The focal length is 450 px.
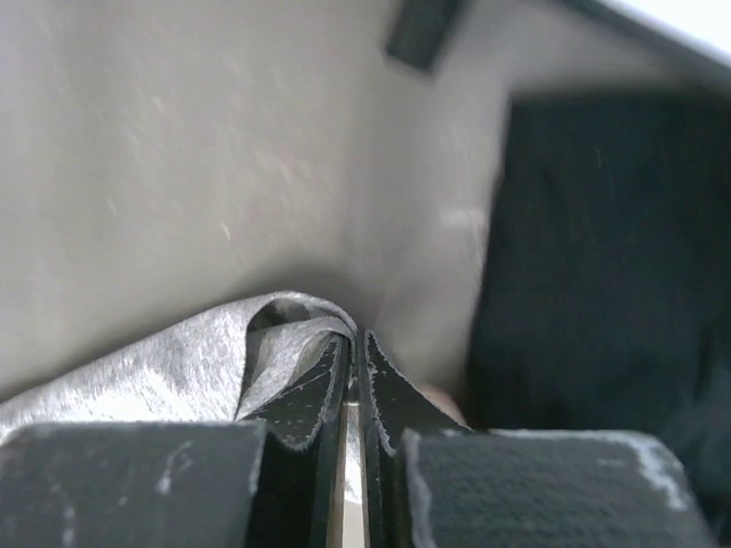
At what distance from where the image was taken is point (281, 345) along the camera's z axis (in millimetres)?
148

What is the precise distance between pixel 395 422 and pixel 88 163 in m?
0.121

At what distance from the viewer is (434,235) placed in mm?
138

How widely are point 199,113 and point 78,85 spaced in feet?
0.112

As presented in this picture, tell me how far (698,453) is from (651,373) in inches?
1.88

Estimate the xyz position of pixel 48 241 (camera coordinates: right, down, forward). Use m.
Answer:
(-0.105, -0.012, 0.147)

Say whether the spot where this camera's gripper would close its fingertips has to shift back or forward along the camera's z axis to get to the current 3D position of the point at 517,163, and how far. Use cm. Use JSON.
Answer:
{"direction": "back", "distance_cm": 2.5}

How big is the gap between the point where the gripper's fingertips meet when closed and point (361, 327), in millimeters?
7

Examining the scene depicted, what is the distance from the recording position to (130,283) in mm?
152

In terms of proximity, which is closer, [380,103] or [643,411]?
[380,103]

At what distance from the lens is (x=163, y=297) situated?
0.506ft

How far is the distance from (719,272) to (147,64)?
17.5cm

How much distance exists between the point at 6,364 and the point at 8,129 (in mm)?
95

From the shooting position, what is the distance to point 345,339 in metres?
0.133

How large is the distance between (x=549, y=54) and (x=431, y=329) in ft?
0.289

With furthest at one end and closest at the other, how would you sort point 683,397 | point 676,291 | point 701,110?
point 683,397 > point 676,291 > point 701,110

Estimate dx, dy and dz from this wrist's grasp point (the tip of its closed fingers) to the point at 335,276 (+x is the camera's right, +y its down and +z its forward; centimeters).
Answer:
(-0.6, -2.0, -0.3)

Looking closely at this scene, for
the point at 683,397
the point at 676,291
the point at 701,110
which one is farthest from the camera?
the point at 683,397

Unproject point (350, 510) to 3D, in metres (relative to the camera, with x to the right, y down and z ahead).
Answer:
(-0.007, 0.101, 0.193)

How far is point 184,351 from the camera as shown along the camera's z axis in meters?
0.153

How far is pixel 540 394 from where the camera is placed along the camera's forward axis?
0.159 meters

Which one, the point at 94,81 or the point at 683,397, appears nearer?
the point at 94,81

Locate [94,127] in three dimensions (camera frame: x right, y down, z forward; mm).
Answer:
(-79, -44, 128)

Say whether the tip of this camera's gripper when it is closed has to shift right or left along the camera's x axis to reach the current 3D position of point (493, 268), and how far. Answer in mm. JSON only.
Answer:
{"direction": "right", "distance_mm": 44}

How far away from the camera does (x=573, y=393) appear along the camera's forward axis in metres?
0.157

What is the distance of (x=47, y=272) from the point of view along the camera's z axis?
0.152 m

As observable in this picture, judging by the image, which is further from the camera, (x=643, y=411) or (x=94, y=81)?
(x=643, y=411)
